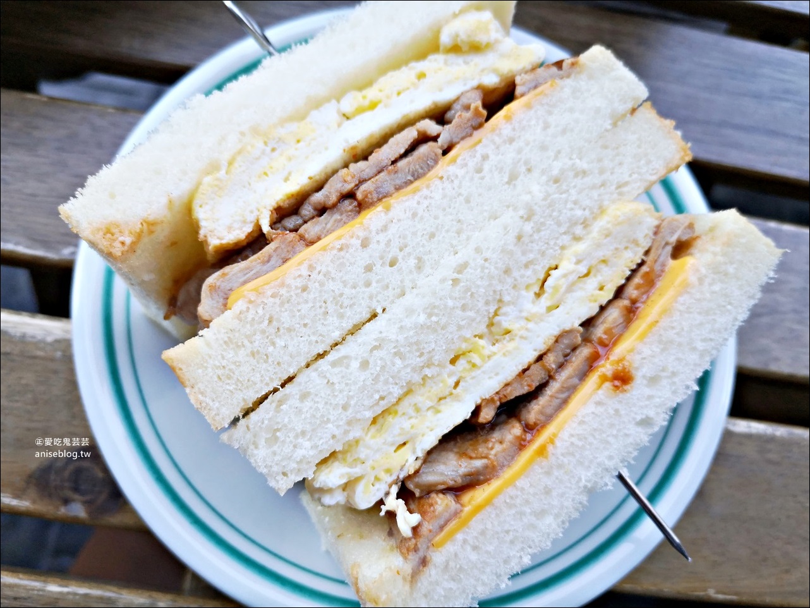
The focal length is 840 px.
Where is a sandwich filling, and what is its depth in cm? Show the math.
Position in the image: (364, 172)
Edge pixels: (166, 315), (536, 49)
Size in pixels = √((536 − 166)² + (315 − 49)²) = 456 px
True size ≈ 10.3 cm
Depth = focal length × true size / size in pixels = 840 × 10.3 / 456 = 19.0 cm
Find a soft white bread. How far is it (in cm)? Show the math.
Position in the image: (435, 229)
Edge pixels: (184, 383), (646, 91)
Size in pixels = √((646 − 184)² + (383 − 91)²) = 547 px
True size ≈ 12.3 cm
Depth = focal length × true size / size in pixels = 840 × 12.3 / 547 = 18.9 cm
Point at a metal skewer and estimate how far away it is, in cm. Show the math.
Position in the image: (652, 515)
Edge pixels: (618, 473), (690, 561)
Size in pixels = √((690 − 618)² + (561 − 473)²) = 114 px
True size ≈ 2.8 cm
Depth = focal length × true size / size in pixels = 840 × 2.8 / 114 = 20.6 cm
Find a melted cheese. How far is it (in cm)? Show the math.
Position in the image: (393, 197)
Edge pixels: (227, 306), (556, 83)
Size in pixels = √((556 − 227)² + (306 − 83)²) = 397 px
True size ≈ 8.8 cm
Depth = focal length × true size / size in pixels = 840 × 8.8 / 397 = 18.6 cm
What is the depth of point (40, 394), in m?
0.228
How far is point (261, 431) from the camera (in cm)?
17.8
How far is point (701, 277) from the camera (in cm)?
18.9
